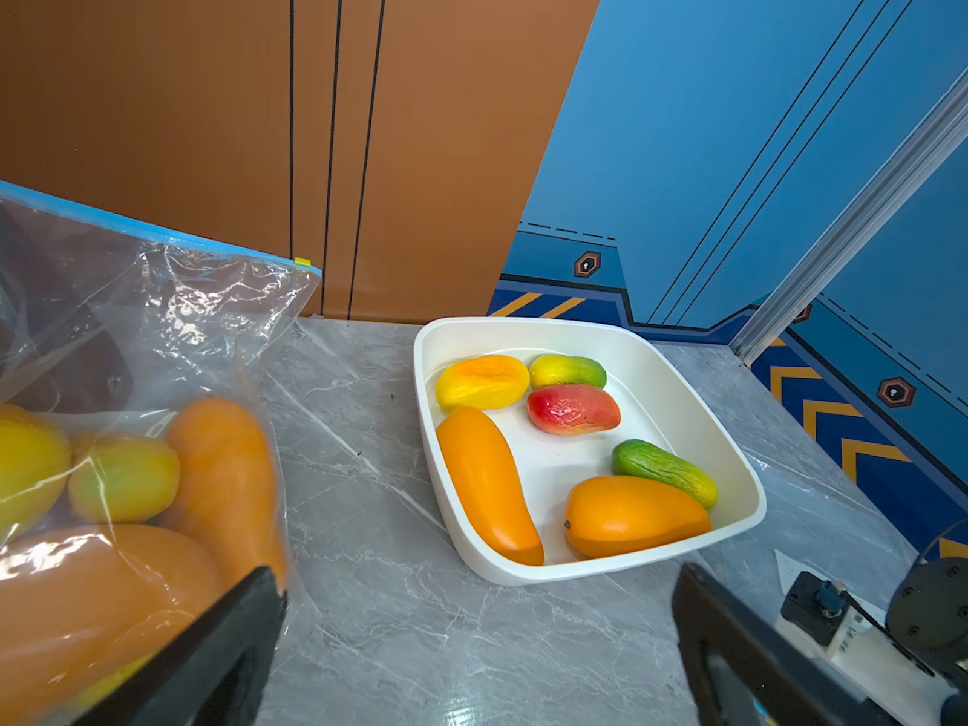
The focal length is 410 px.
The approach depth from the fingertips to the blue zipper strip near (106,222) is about 0.227 m.
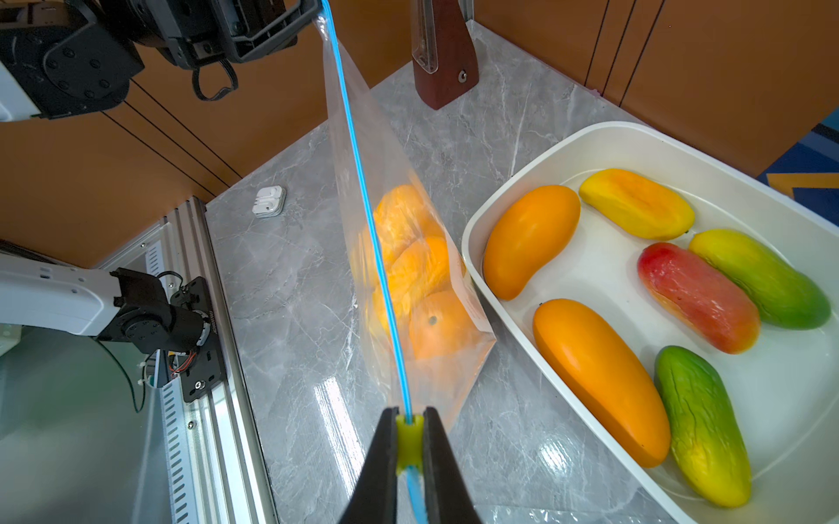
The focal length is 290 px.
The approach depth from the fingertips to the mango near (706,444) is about 0.101 m.
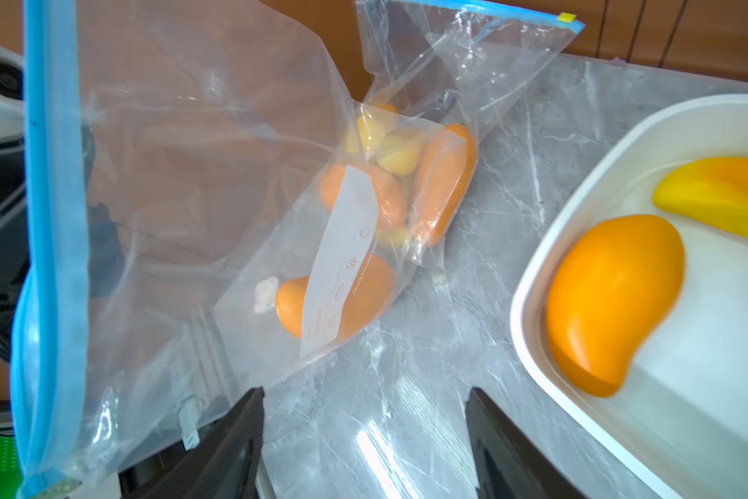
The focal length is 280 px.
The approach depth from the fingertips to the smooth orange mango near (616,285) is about 0.138 m.
